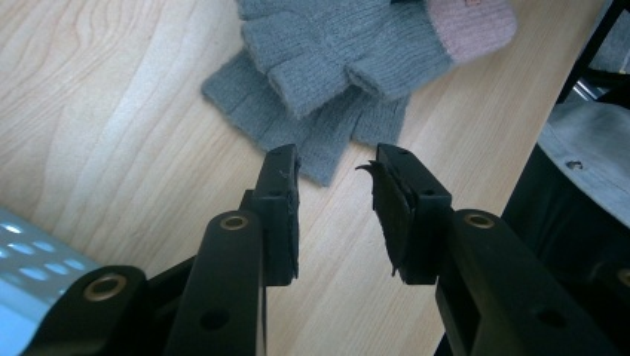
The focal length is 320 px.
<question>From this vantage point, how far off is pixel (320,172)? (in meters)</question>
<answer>0.192 m</answer>
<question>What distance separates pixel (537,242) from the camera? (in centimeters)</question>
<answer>23.9 cm</answer>
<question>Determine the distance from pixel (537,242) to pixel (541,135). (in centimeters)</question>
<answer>8.3 cm</answer>
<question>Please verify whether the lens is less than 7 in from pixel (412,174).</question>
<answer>yes</answer>
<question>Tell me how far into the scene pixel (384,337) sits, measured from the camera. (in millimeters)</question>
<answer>195 mm</answer>
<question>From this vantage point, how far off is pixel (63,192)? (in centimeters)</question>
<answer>16.5 cm</answer>
